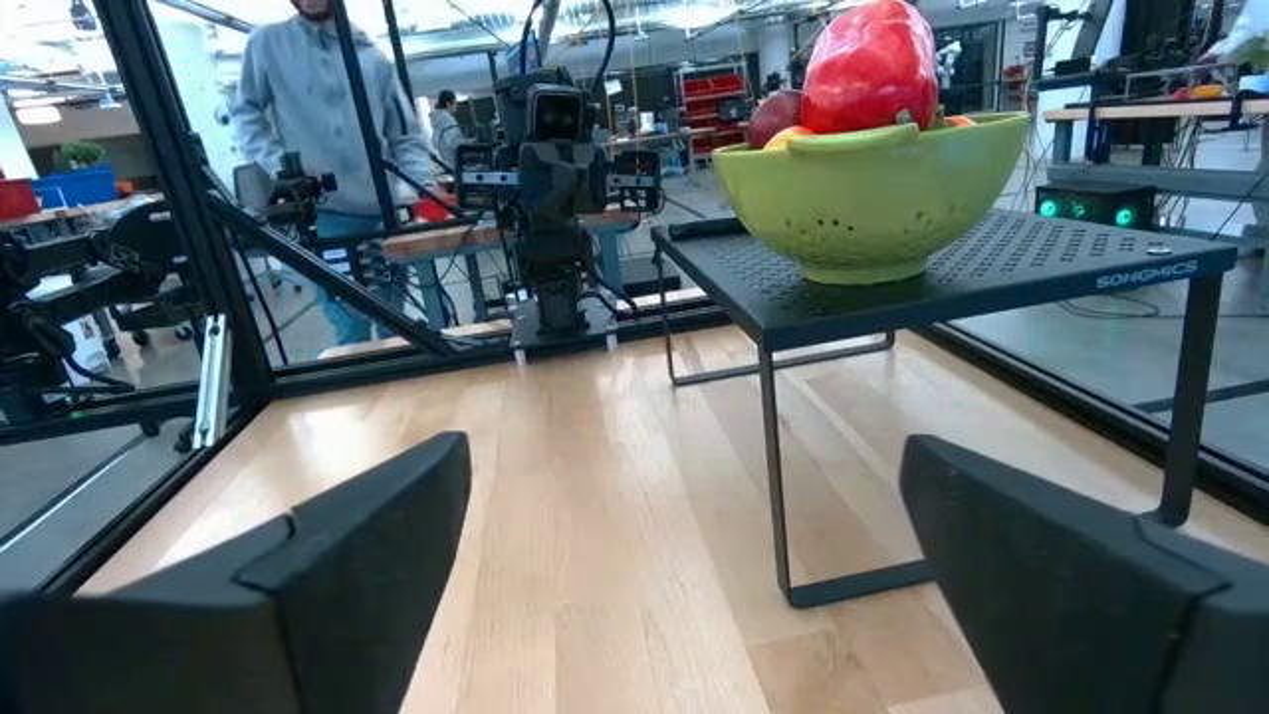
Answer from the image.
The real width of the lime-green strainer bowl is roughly 11.6 centimetres.
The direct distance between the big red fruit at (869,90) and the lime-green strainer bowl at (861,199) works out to 4.4 centimetres.
